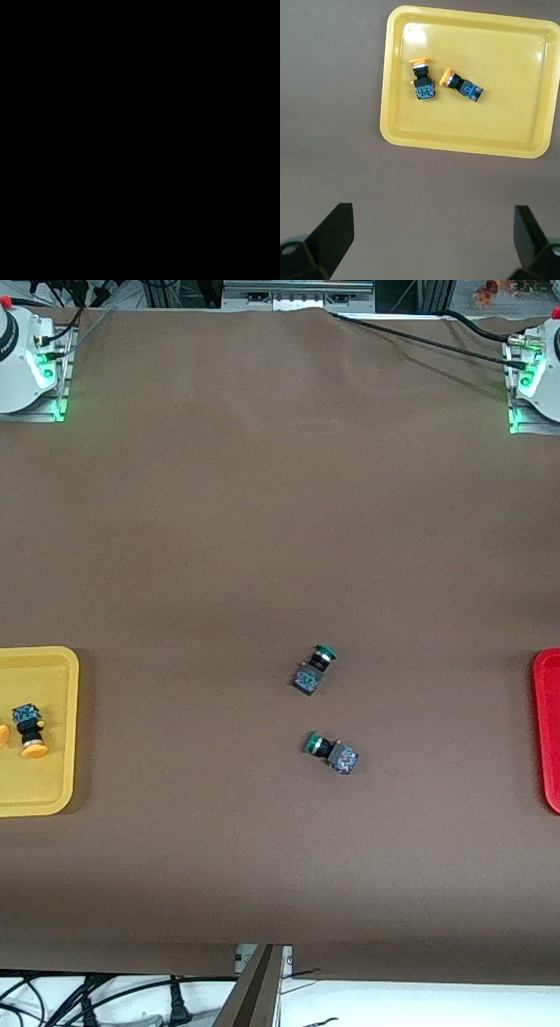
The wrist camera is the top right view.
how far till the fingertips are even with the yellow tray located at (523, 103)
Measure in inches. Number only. 15.6
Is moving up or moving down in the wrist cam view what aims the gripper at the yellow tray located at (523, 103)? up
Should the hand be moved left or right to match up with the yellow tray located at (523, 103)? right
